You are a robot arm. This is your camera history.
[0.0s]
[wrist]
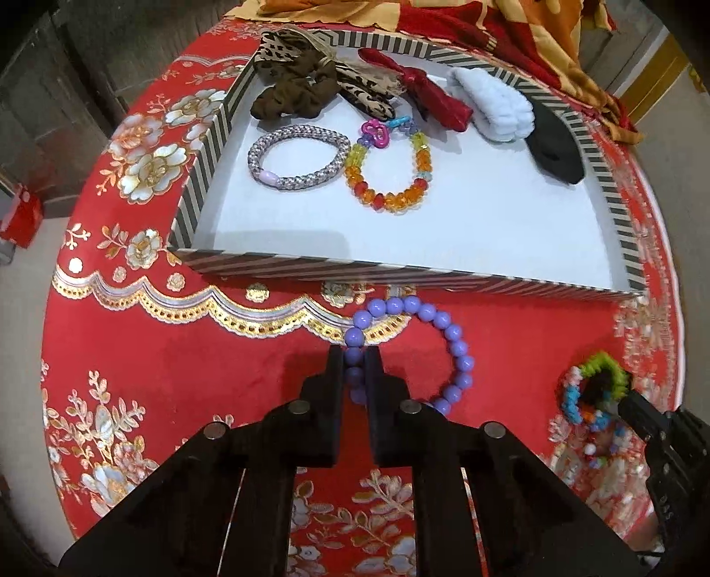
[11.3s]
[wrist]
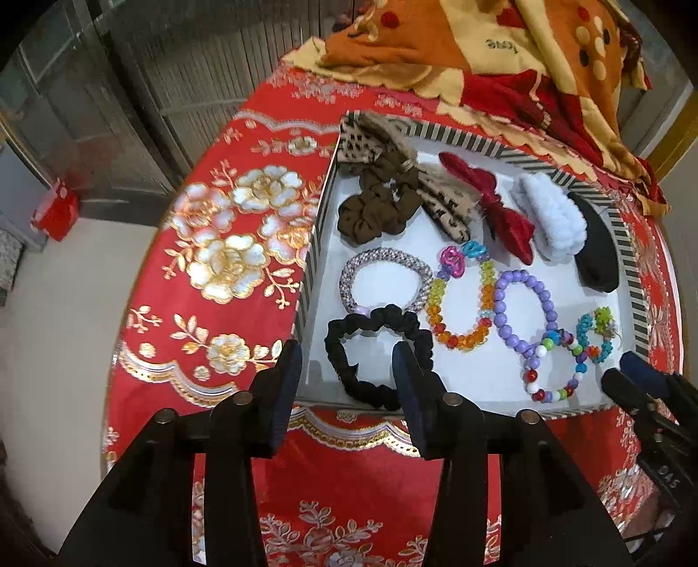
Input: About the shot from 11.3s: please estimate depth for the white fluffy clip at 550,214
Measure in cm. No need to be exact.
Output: 18 cm
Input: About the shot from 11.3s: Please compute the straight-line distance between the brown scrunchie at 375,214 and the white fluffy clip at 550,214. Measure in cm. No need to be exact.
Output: 16 cm
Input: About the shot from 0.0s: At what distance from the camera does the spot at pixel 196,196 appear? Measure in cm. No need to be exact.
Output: 12 cm
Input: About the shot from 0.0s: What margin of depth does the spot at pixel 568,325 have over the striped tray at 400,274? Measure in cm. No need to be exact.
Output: 4 cm
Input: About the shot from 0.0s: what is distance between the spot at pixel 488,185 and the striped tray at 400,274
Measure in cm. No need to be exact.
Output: 12 cm
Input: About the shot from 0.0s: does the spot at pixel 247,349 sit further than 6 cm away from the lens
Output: Yes
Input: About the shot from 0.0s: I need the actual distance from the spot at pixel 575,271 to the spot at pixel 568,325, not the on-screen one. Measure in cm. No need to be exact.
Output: 5 cm
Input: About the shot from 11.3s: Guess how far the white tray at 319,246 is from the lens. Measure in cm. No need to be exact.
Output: 17 cm
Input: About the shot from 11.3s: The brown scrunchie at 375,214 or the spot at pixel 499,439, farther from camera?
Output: The brown scrunchie at 375,214
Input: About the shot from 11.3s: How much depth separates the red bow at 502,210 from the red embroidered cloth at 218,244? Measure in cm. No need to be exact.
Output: 3 cm
